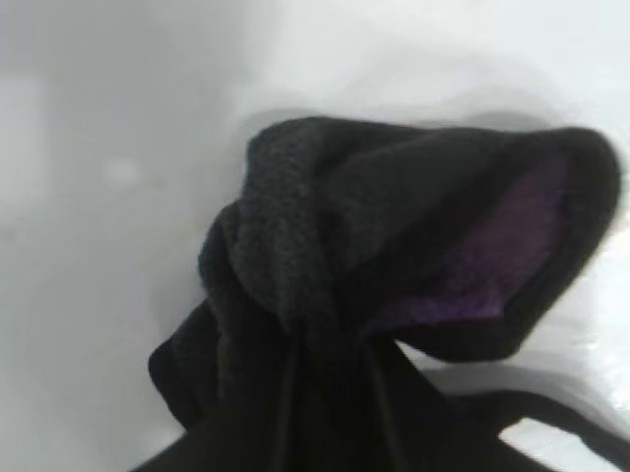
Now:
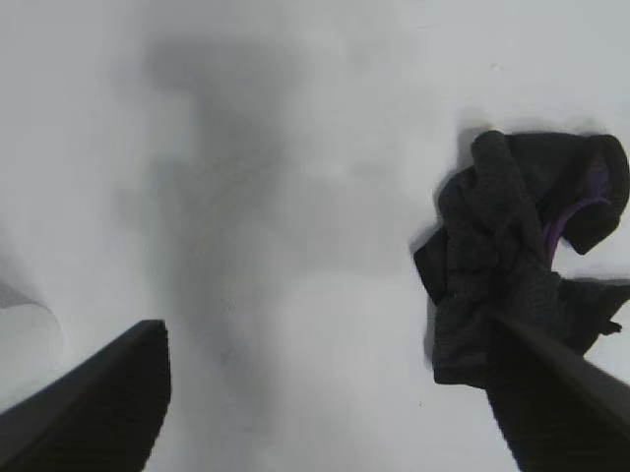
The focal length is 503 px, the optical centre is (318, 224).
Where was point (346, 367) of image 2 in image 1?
out of view
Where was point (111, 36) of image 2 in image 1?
out of view
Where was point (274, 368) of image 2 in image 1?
out of view
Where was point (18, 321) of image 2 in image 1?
out of view
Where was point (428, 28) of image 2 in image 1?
out of view
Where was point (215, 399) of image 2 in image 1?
out of view
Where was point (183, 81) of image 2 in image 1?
out of view
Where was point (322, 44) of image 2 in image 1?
out of view
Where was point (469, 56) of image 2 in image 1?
out of view
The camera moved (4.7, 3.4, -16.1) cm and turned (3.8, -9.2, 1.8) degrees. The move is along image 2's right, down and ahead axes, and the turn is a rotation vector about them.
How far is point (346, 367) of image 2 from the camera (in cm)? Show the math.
Match in image 1: out of view, so can't triangulate
Depth by eye ~ 27.8 cm
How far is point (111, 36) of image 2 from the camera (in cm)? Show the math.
Match in image 1: out of view, so can't triangulate
Depth by eye ~ 32.1 cm
